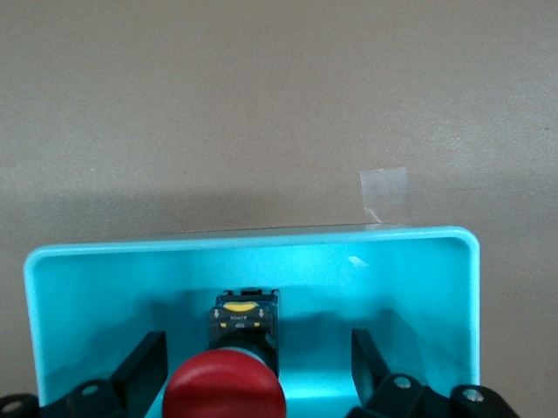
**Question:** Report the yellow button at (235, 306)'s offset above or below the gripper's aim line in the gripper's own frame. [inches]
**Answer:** Offset is 1.1 inches up.

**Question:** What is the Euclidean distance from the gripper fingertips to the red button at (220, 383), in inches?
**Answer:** It's 2.6 inches.

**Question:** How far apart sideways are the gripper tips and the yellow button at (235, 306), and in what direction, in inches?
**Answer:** From here, 0.3 inches to the left.

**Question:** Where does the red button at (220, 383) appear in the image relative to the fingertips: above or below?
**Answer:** In the image, the red button at (220, 383) is below the fingertips.

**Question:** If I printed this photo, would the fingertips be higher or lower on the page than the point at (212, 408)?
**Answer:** In the photo, the fingertips appear higher than the point at (212, 408).

